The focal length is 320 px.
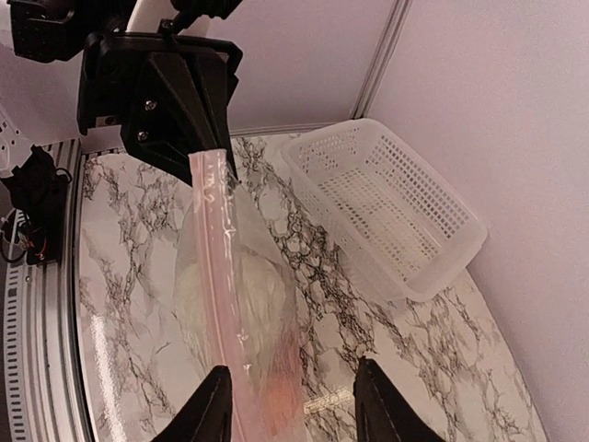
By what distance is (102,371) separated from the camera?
13.96 inches

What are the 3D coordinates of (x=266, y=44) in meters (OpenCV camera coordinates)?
(-0.044, -0.372, 0.611)

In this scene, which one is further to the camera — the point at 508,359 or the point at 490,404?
the point at 508,359

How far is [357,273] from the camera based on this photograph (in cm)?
53.1

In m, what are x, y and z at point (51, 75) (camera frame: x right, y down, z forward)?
(-0.475, -0.290, 0.474)

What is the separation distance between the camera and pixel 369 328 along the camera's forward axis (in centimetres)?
47.3

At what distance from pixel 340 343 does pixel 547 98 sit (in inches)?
20.66

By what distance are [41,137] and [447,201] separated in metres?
0.893

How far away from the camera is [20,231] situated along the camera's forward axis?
1.358 ft

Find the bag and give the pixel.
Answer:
[239, 295]

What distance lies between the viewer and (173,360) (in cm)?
38.9

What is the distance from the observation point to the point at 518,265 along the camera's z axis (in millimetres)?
477

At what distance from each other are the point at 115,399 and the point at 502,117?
767 millimetres

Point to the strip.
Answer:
[215,258]

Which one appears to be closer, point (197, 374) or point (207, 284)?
point (207, 284)

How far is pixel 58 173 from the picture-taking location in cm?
53.7

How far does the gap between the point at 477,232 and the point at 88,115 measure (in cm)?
59.7

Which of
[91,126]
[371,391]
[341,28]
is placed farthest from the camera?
[341,28]

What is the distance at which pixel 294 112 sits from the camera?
0.783m
